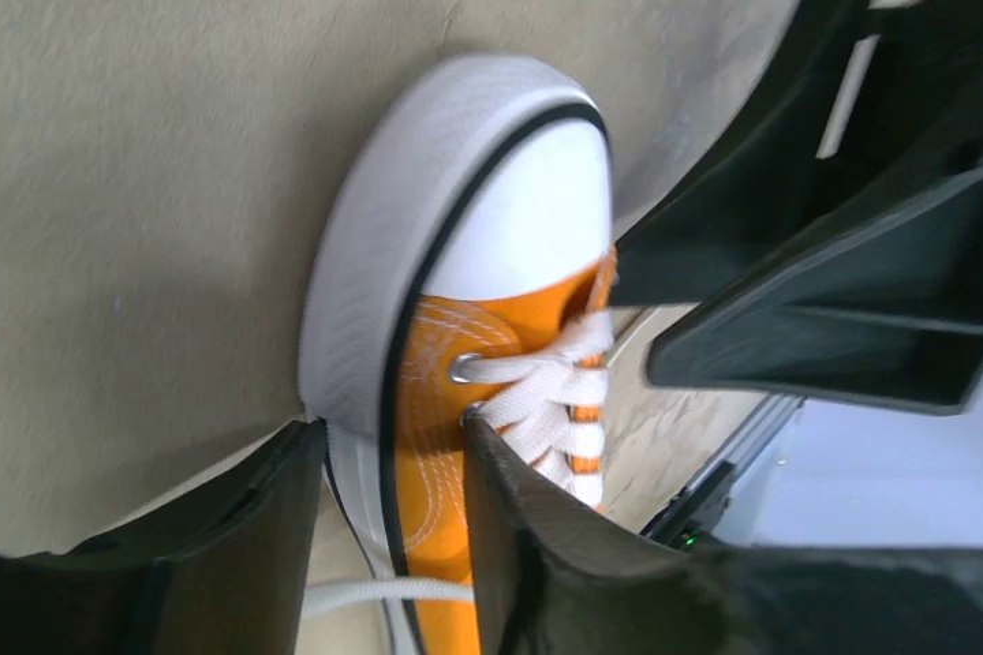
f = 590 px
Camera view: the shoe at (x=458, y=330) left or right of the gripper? It's right for the shoe at (x=458, y=330).
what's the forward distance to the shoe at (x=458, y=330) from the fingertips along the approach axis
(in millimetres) Estimated 8 mm.
